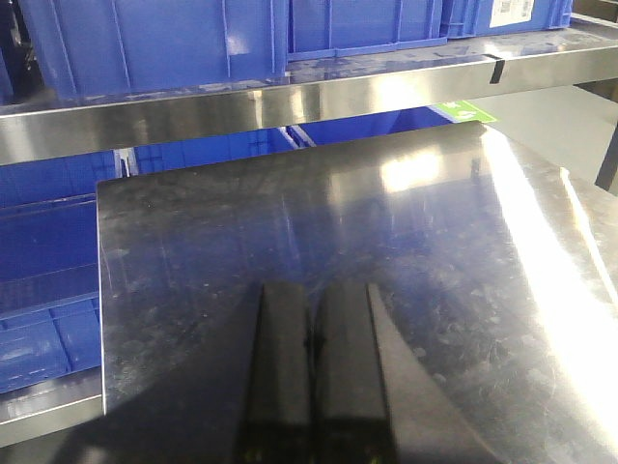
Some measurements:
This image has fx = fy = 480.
range to the spot at pixel (259, 362): 8.5 centimeters
shelf pixel: (242, 107)
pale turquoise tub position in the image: Not in this picture
blue crates position in the image: (146, 40)
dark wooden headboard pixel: Can't see any dark wooden headboard
the spot at pixel (346, 432) depth (from camera): 7.2 centimeters
